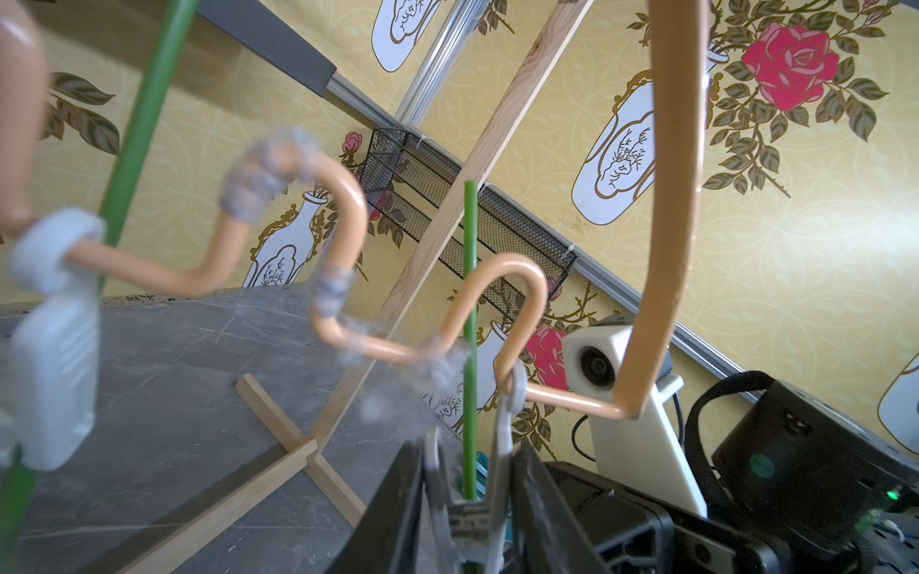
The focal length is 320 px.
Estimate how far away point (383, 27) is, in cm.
55.2
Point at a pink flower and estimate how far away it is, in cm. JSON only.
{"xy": [790, 60], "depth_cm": 50.8}
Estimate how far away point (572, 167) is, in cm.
61.8
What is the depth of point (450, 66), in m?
0.684
